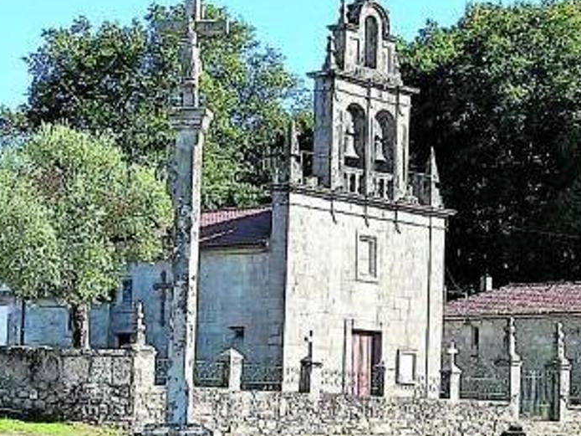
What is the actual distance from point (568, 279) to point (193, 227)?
43.6 meters

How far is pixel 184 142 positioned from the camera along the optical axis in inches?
689

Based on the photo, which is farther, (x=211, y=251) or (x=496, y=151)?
(x=496, y=151)

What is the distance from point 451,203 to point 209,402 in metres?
31.8

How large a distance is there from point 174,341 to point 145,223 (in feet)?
68.7

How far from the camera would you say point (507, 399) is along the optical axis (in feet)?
124

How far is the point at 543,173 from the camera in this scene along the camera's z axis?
5923 cm

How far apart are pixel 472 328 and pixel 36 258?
1772 centimetres

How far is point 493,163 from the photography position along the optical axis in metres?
60.2

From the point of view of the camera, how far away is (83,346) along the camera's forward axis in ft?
115

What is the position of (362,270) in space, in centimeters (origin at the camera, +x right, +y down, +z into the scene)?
(195, 143, 4139)

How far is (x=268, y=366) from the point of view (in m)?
38.8

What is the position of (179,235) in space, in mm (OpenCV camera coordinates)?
(-1265, 200, 17483)

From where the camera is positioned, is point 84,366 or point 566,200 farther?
point 566,200

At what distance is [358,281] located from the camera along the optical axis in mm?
41176

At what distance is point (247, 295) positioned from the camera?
132 ft

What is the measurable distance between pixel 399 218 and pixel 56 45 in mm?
28409

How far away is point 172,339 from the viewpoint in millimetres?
17202

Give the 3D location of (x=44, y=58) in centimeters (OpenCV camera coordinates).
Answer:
(-1065, -689, 6685)

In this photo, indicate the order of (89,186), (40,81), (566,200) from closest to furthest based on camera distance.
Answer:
(89,186) → (566,200) → (40,81)

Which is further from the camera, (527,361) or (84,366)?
(527,361)

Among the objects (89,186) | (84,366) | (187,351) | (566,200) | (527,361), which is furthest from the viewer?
(566,200)

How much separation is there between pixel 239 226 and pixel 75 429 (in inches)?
538
